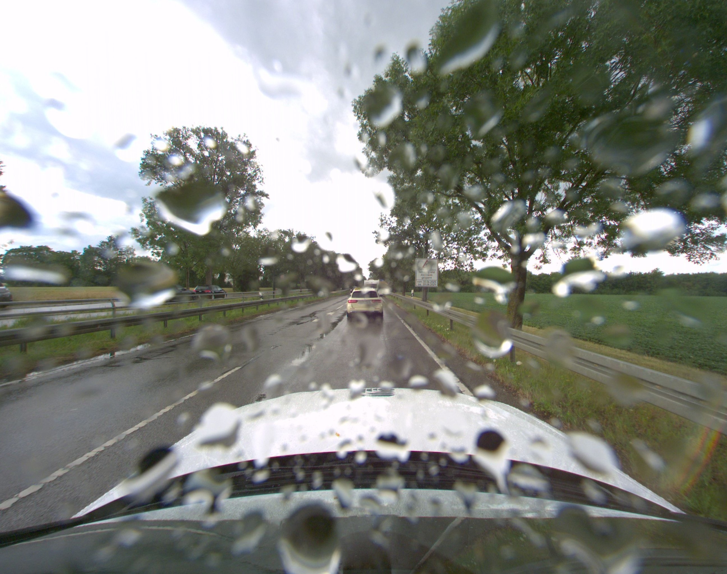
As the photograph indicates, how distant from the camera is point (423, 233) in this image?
2691 centimetres

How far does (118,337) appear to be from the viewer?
26.6 ft

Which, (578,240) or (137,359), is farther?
(578,240)

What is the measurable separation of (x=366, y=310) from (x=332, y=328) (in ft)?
9.42

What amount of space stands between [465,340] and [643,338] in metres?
12.5

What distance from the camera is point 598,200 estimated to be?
6.62 m

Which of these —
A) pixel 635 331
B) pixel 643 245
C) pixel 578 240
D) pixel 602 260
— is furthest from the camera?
pixel 635 331

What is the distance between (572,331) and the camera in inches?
640

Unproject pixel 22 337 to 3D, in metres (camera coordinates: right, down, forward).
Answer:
(-7.18, 1.06, 5.64)

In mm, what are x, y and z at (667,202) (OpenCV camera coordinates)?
(6911, -1896, 6289)

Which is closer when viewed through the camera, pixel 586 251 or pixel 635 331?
pixel 586 251

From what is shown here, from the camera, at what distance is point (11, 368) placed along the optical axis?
17.1 feet

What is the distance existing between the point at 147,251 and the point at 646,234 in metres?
42.2

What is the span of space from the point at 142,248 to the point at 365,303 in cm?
3036

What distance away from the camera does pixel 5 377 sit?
4852 mm

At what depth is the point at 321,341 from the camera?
7.73 metres

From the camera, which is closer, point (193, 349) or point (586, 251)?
point (193, 349)

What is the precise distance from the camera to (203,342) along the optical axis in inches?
308

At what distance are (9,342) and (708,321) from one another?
39.0 metres

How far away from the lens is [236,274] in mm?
52399

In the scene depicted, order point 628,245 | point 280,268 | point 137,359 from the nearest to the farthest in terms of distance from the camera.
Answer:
1. point 137,359
2. point 628,245
3. point 280,268

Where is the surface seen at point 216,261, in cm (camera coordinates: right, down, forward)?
(-2333, -368, 4177)

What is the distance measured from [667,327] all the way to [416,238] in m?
18.8
